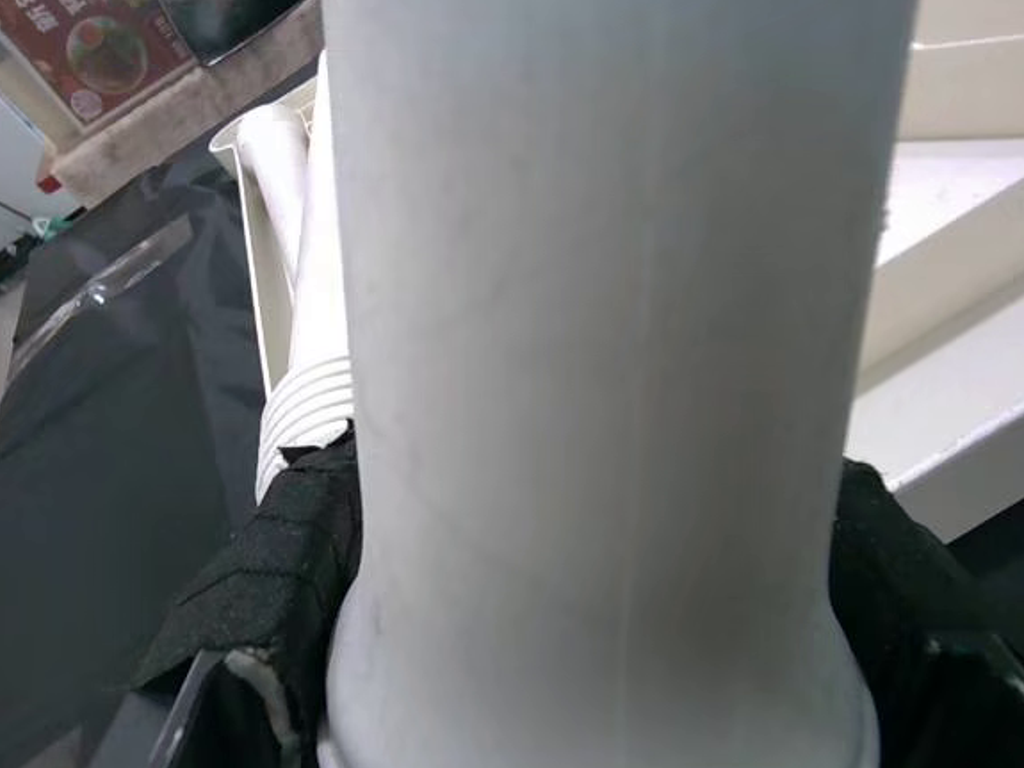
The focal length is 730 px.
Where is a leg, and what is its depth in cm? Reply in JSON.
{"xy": [608, 309], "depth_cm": 5.6}
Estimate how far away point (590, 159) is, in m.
0.054
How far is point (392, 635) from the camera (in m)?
0.060
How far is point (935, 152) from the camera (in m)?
0.252
